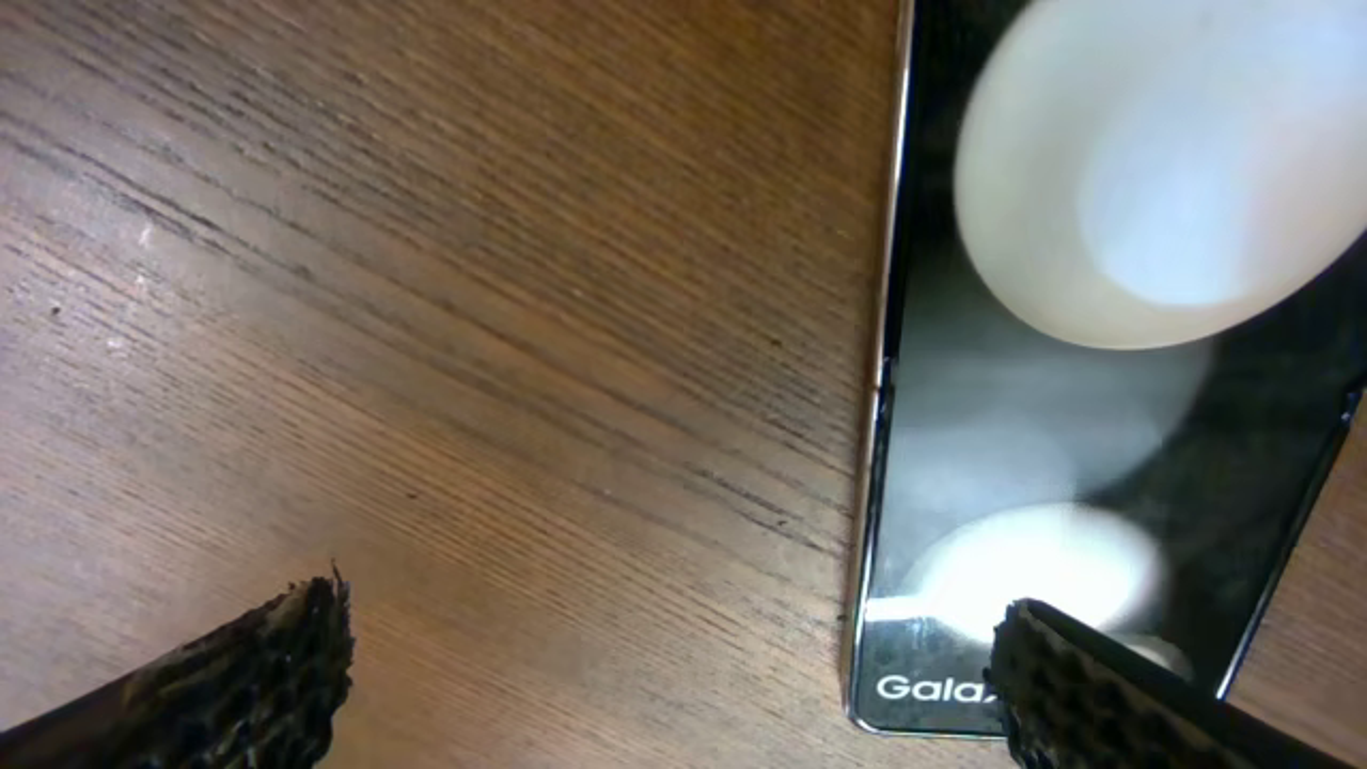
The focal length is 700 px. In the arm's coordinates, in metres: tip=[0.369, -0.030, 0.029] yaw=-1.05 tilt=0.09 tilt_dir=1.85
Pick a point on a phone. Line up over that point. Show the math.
Phone: at (1094, 477)
Where the gripper would land: (696, 478)
Gap right in the image: about 0.066 m
Gap up in the image: about 0.010 m
Image right, in the arm's axes = (cos(yaw), sin(yaw)) = (cos(-1.05), sin(-1.05)) = (0.498, -0.867)
Image up, in the arm's axes = (-sin(yaw), cos(yaw)) = (0.867, 0.498)
Move = gap right * image right + gap up * image up = 0.066 * (0.498, -0.867) + 0.010 * (0.867, 0.498) = (0.042, -0.052) m
Target = tip + move = (0.369, -0.030) + (0.042, -0.052) = (0.411, -0.082) m
Length of the move = sqrt(0.042^2 + (-0.052)^2) = 0.067 m
Lined up before moving (within 0.02 m)? 0.067 >= 0.02, so no
